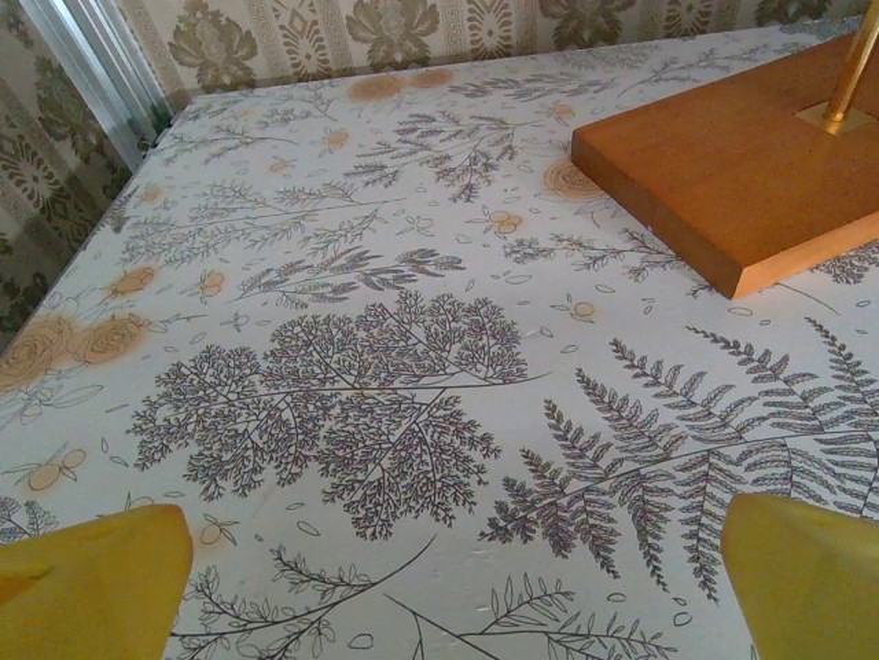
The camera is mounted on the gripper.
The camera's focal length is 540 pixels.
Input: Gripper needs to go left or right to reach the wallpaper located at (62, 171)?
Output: left
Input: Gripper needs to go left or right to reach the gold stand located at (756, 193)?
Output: right
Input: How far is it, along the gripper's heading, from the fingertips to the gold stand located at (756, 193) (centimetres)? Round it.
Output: 16 cm
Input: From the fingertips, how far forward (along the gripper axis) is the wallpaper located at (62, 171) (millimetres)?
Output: 317 mm
